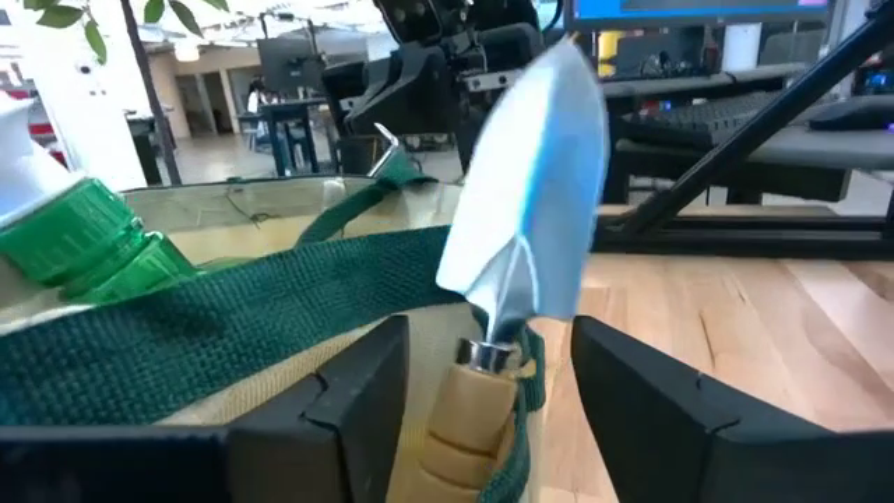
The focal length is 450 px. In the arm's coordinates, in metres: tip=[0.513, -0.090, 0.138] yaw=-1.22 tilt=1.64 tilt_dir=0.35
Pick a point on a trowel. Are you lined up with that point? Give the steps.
Trowel: at (528, 210)
Spot straight below the gripper: (493, 334)
Offset right in the picture ~ 0.006 m
Offset up in the picture ~ -0.006 m (measured in the arm's xy plane; from this camera angle, the point appears above the landing spot)
Picture right, in the arm's axes = (cos(yaw), sin(yaw)) = (cos(-1.22), sin(-1.22)) = (0.344, -0.939)
Picture up, in the arm's axes = (-sin(yaw), cos(yaw)) = (0.939, 0.344)
Move = offset right * picture right + offset up * picture up = 0.006 * (0.344, -0.939) + (-0.006) * (0.939, 0.344) = (-0.004, -0.008) m
Goal = tip + move = (0.513, -0.090) + (-0.004, -0.008) = (0.509, -0.098) m
Distance to move = sqrt((-0.004)**2 + (-0.008)**2) = 0.009 m
Lined up (within 0.02 m)? 0.009 < 0.02, so yes
